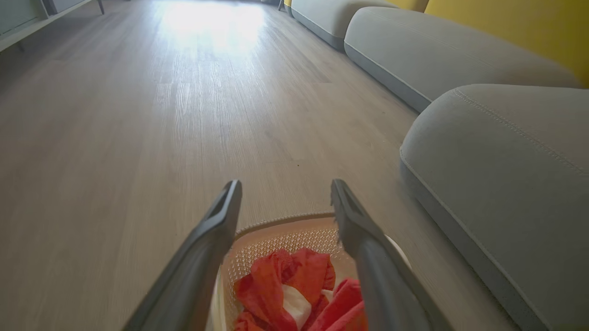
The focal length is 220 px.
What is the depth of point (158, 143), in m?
0.75
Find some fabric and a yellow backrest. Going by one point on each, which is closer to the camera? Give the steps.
Fabric: pixel (493, 148), depth ≈ 43.0 cm
Yellow backrest: pixel (524, 17), depth ≈ 107.6 cm
Comparison: 43.0 < 107.6
Closer to the camera: fabric
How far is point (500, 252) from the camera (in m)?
0.42
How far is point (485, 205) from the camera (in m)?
0.45
